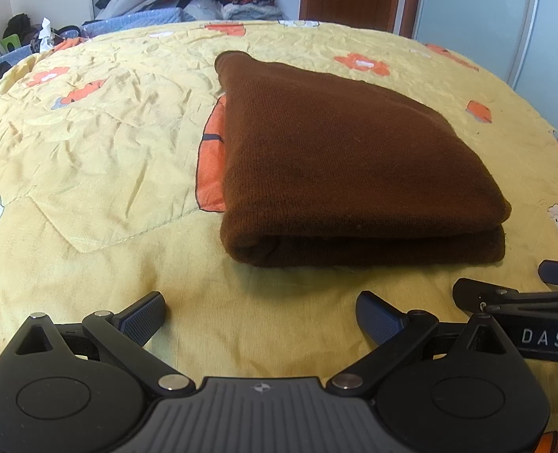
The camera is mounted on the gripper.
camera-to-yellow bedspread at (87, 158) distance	21.3 cm
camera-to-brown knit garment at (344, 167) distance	16.0 cm
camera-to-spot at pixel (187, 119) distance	26.0 cm
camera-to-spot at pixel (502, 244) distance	16.9 cm
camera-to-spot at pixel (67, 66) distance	39.3 cm
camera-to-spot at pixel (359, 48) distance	48.5 cm
